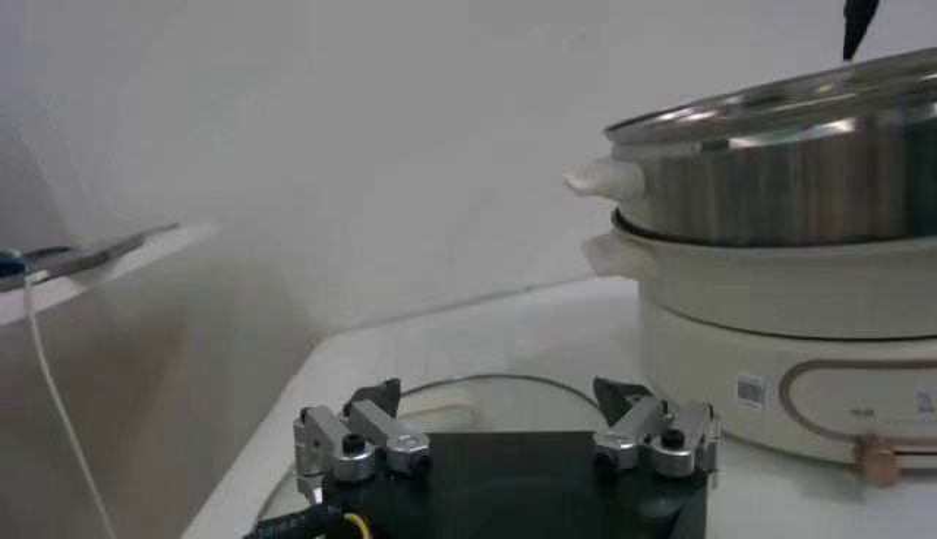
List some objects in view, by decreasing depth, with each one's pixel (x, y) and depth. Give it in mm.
white electric cooker: [778, 239], 257 mm
stainless steel steamer pot: [846, 154], 225 mm

